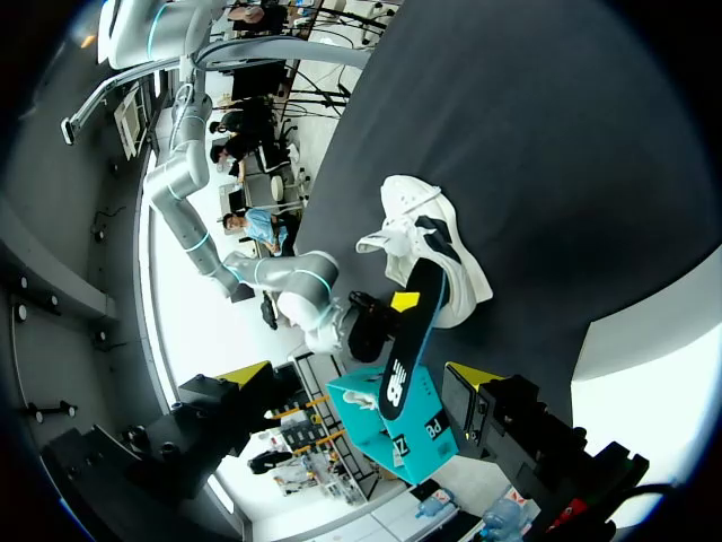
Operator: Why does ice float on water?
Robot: Ice floats because it is less dense than liquid water.
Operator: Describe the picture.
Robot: A sideways wide-angle view of a lab shows robot arms and grippers around a dark table with a white shoe, a dark insole and an open box, with people seated in the background.
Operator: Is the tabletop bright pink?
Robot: No, the tabletop is dark grey.
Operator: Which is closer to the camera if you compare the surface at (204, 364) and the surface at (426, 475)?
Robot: The surface at (426, 475).
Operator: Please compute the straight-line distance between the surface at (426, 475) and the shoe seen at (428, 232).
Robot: 1.8 ft.
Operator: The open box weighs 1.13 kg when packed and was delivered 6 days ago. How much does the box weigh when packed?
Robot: It weighs 1.13 kg when packed.
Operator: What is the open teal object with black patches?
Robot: A box
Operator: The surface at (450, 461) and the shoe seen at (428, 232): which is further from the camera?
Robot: The surface at (450, 461).
